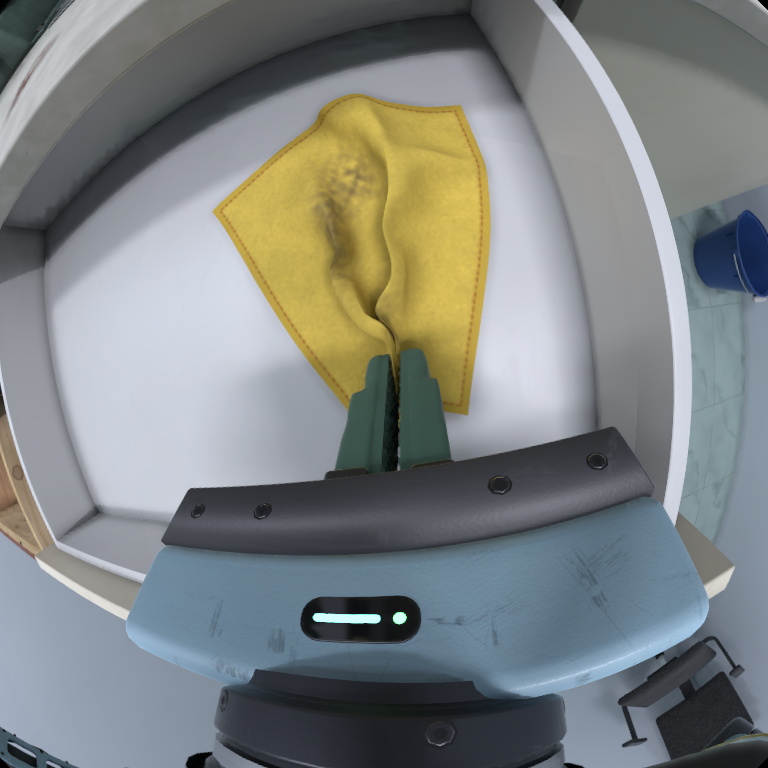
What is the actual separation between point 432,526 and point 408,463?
0.033 m

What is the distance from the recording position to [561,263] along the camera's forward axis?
15.9 centimetres

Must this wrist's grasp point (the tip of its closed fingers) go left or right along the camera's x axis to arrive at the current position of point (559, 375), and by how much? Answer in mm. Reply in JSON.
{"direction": "right", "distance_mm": 96}

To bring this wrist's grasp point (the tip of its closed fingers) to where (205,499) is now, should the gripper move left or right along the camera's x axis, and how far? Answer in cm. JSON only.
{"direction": "left", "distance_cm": 5.4}

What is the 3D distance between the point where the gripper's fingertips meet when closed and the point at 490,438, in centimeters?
7.5

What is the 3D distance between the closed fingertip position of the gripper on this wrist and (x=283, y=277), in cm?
9.4

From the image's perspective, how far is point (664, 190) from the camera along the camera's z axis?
362 millimetres

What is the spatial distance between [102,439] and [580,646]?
37.8 centimetres

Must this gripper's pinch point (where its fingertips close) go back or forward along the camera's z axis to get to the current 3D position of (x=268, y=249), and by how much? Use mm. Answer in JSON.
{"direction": "forward", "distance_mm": 28}

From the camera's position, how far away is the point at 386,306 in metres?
0.154

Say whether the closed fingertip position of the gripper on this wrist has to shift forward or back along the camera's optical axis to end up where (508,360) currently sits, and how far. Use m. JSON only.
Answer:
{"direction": "forward", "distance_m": 0.022}

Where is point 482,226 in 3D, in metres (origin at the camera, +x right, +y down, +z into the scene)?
(0.055, -0.088, 0.161)

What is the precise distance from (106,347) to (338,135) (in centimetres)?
26.1

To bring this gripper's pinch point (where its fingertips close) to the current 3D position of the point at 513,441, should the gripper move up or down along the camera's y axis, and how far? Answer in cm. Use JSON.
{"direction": "down", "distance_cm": 4.1}

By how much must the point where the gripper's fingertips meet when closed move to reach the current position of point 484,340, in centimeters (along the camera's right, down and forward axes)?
(4.9, -1.8, 2.2)

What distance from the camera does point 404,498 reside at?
0.196ft

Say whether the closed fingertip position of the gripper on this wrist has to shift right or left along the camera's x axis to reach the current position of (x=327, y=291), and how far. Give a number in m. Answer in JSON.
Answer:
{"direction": "left", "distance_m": 0.040}

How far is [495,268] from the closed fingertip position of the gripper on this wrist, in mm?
81

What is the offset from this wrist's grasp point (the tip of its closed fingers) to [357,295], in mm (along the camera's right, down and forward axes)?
(-21, -38, 6)

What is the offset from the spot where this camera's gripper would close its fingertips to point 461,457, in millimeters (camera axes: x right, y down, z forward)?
(40, 51, 36)
